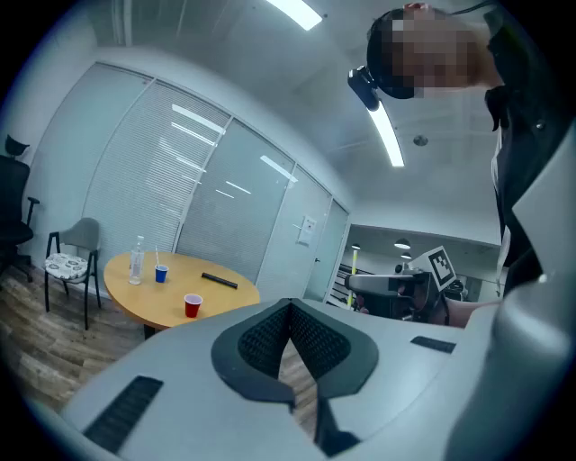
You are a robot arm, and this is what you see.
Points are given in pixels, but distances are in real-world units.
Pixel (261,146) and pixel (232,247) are 1.36 m apart.
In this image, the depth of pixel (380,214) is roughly 2.78 m.
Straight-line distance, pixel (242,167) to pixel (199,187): 0.56 m.
